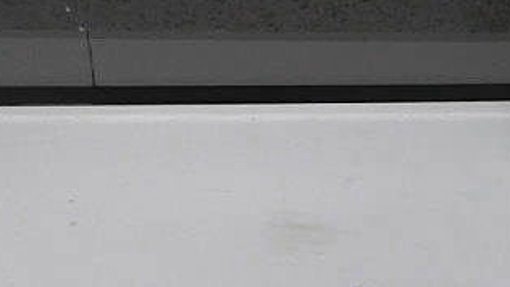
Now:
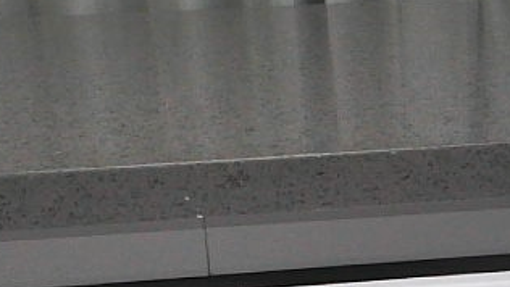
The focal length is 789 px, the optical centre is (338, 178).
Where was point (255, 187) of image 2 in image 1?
[143, 4]
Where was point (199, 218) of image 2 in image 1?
[81, 30]
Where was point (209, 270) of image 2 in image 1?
[90, 81]
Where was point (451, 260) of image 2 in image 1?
[343, 87]
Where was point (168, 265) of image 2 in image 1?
[49, 73]
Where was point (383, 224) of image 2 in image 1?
[277, 49]
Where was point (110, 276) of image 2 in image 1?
out of view
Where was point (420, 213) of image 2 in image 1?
[316, 40]
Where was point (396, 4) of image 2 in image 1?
out of view
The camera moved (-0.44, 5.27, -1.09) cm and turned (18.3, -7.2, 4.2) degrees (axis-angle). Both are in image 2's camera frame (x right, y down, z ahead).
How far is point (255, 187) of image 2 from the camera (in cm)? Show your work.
In image 1: (143, 4)
Lens distortion: small
Without the rotation = (143, 4) rotated by (-18.3, 7.2, -4.2) degrees = (246, 271)
Parallax in y = 271 - 187 = 84 px
Pixels from centre = 271 - 178 = 93 px
Depth = (focal length * move down - pixels from centre * move ahead) / parallax = (789 * 5.27 - 93 * (-1.09)) / 84 = (4158.03 - (-101.37)) / 84 = 4259.4 / 84 = 50.7 cm
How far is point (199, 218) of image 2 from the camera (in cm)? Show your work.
In image 1: (81, 30)
Lens distortion: small
Without the rotation = (81, 30) rotated by (-18.3, 7.2, -4.2) degrees = (188, 300)
Parallax in y = 300 - 218 = 82 px
Pixels from centre = 300 - 178 = 122 px
Depth = (focal length * move down - pixels from centre * move ahead) / parallax = (789 * 5.27 - 122 * (-1.09)) / 82 = (4158.03 - (-132.98)) / 82 = 4291.01 / 82 = 52.3 cm
